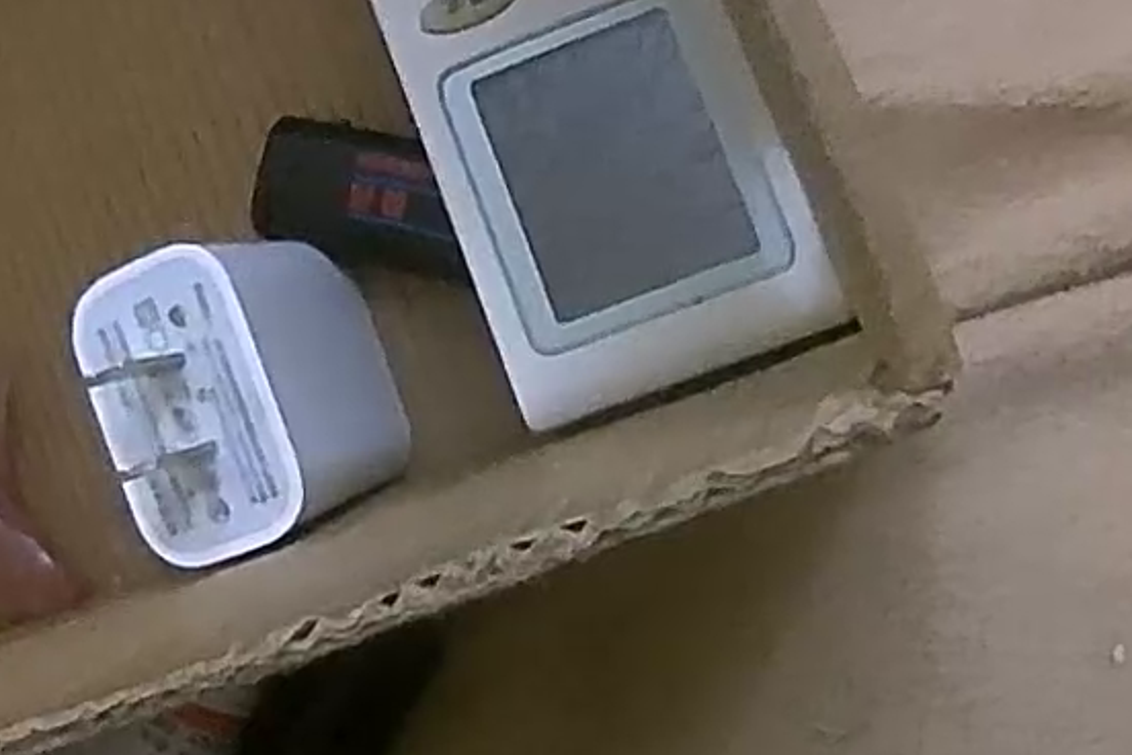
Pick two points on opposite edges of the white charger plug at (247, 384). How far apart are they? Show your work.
Actual span: about 4.4 cm
Edge pixels: (100, 446), (377, 330)
Apparent span = sqrt((377 - 100)^2 + (446 - 330)^2) = 300 px
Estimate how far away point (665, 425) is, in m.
0.132
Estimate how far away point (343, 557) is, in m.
0.130
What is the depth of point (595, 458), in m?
0.124
